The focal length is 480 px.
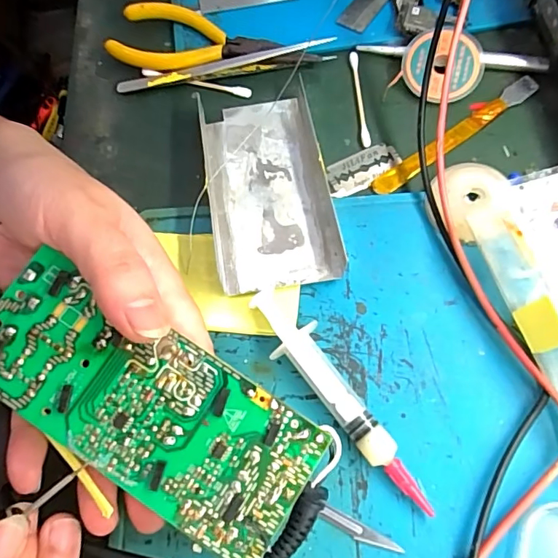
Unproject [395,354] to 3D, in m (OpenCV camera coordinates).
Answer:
(0.055, 0.035, 0.227)

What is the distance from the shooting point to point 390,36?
0.995 ft

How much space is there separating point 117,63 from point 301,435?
259 millimetres

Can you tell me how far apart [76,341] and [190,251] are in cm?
8.2

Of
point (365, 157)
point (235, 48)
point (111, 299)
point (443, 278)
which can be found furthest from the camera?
point (235, 48)

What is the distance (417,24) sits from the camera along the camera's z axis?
30.0 cm

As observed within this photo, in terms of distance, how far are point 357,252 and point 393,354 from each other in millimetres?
55

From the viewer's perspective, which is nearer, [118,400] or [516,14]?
[118,400]

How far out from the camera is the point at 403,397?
0.219m

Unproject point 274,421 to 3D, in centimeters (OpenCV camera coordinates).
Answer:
(-0.2, 5.3, 17.9)

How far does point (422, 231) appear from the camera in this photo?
251 mm

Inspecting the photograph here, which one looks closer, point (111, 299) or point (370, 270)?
point (111, 299)

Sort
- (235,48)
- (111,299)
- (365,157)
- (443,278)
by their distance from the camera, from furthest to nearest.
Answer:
(235,48), (365,157), (443,278), (111,299)

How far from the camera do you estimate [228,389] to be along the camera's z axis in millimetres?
180

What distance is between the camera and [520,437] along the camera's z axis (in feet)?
0.683

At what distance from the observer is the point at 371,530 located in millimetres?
196

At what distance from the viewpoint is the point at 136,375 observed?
0.593 feet

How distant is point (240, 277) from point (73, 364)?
0.090 m

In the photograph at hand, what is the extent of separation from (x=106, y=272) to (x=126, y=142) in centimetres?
14.0

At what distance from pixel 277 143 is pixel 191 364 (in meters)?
0.151

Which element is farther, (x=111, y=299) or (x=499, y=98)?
(x=499, y=98)

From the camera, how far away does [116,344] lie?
183mm

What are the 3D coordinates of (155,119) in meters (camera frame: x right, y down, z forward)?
(-0.075, -0.097, 0.294)
